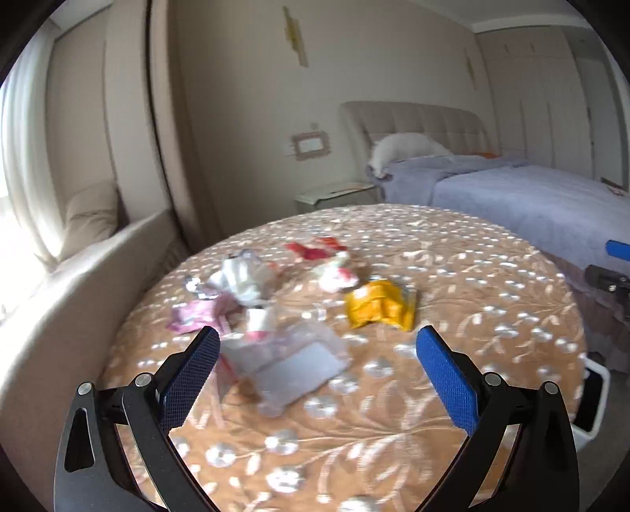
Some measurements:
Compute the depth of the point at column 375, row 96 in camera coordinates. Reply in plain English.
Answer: Measured from the camera, the point at column 375, row 96 is 157.5 centimetres away.
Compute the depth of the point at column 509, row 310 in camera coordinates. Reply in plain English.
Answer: Measured from the camera, the point at column 509, row 310 is 20.6 centimetres away.
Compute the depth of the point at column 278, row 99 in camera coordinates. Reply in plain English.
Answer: Measured from the camera, the point at column 278, row 99 is 136.1 centimetres away.
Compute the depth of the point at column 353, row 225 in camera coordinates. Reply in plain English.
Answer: Measured from the camera, the point at column 353, row 225 is 54.5 centimetres away.
